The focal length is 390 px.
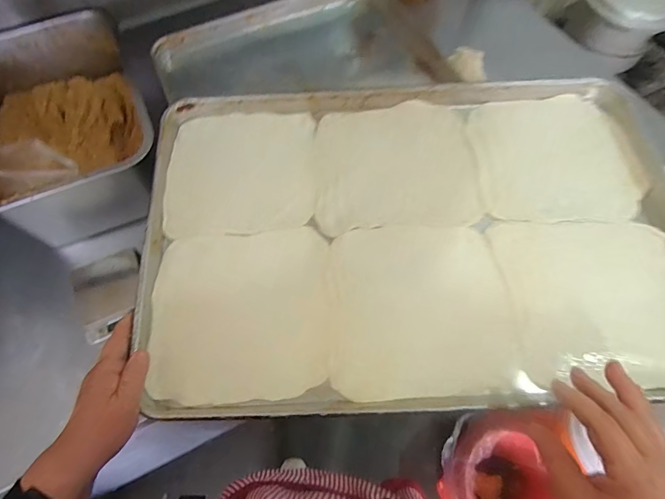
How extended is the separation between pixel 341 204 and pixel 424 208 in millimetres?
98

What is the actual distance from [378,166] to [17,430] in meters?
0.634

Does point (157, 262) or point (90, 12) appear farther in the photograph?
point (90, 12)

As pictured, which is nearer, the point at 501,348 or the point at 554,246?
the point at 501,348

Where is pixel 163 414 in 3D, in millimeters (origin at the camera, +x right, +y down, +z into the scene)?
(-160, 156, 342)

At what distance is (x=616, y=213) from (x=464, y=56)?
41.7cm

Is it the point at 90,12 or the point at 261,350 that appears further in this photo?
the point at 90,12

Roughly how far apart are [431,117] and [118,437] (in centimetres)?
52.3

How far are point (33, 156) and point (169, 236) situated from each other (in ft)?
0.731

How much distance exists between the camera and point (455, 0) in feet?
3.126

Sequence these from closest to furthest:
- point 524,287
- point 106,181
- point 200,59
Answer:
point 524,287
point 106,181
point 200,59

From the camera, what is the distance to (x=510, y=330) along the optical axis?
0.414m

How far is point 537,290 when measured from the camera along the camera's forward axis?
0.440m

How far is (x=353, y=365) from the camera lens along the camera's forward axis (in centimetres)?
39.3

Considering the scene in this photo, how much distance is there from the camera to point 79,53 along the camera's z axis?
2.180 feet

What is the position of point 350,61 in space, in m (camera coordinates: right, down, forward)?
(0.027, -0.317, 0.683)

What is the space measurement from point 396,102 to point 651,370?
0.419 meters

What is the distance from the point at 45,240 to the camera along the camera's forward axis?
0.546 m

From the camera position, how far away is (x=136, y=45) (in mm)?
577

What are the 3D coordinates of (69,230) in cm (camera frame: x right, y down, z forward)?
(-40.0, -2.8, 55.0)

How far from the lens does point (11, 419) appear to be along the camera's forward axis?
19.67 inches

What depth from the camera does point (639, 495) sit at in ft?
0.881

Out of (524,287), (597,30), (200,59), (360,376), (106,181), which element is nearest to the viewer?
(360,376)
